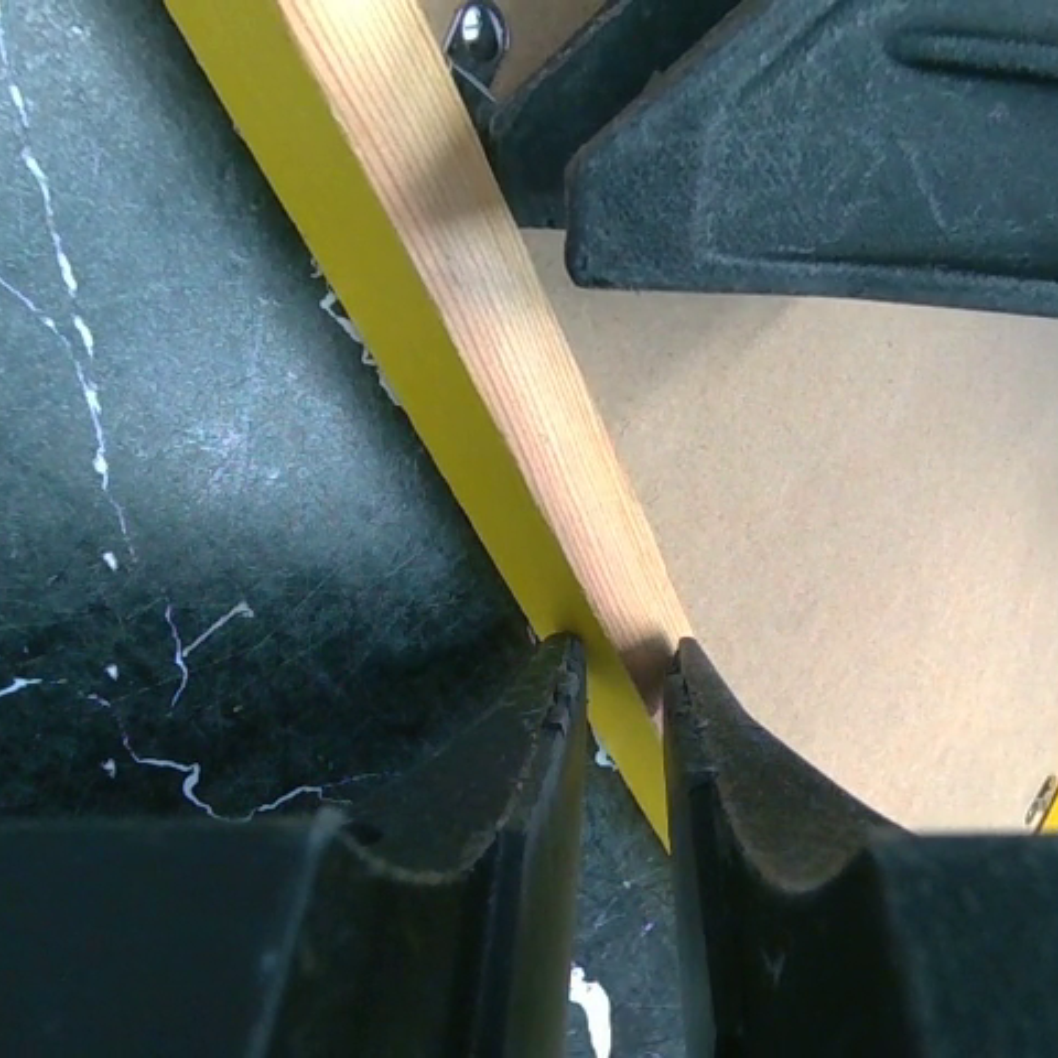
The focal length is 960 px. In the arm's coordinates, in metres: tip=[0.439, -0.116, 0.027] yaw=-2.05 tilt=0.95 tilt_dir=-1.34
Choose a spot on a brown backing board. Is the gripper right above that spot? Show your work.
Brown backing board: pixel (913, 468)
Spot straight below the gripper: (617, 651)
Error right in the picture ≈ 0.105 m
Error up in the picture ≈ 0.011 m
Picture right, in the arm's axes = (cos(yaw), sin(yaw)) = (cos(-2.05), sin(-2.05)) = (-0.461, -0.887)
Picture up, in the arm's axes = (-sin(yaw), cos(yaw)) = (0.887, -0.461)
Move = error right · picture right + error up · picture up = 0.105 · (-0.461, -0.887) + 0.011 · (0.887, -0.461) = (-0.039, -0.098) m
Goal = tip + move = (0.439, -0.116) + (-0.039, -0.098) = (0.400, -0.214) m
Length of the move = √((-0.039)² + (-0.098)²) = 0.105 m
Lined up (within 0.02 m)? 0.105 ≥ 0.02, so no
